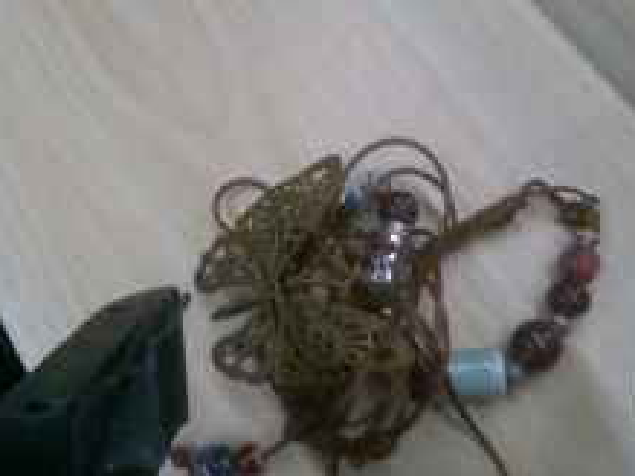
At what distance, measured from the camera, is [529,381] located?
12.0 cm

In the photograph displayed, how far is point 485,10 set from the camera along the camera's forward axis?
0.15 m

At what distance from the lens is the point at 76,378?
6.8 centimetres

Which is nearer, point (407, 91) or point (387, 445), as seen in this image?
point (387, 445)

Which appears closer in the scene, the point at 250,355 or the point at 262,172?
the point at 250,355

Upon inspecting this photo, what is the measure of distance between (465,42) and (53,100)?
0.10m

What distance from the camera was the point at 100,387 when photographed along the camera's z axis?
6.9 cm

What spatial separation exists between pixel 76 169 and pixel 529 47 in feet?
0.35

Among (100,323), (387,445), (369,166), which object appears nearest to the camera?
(100,323)

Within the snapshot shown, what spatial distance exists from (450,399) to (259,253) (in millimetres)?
47

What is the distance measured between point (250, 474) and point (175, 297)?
43mm

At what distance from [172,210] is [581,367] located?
92mm

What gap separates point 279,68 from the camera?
5.89 inches

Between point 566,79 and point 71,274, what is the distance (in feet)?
0.38

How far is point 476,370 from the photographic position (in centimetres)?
11.5

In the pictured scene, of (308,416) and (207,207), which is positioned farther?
(207,207)

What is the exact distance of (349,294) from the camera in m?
0.12

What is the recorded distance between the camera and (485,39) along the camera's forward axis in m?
0.14

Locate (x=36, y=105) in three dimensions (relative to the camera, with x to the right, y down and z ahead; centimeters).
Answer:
(-6.7, -3.1, 15.7)

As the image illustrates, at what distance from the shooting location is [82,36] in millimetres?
161

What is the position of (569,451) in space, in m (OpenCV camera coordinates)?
(0.048, 0.040, 0.115)

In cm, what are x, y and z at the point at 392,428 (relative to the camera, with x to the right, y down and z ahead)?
(1.4, 3.5, 11.5)

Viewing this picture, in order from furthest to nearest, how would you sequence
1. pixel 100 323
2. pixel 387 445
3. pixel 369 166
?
pixel 369 166 → pixel 387 445 → pixel 100 323
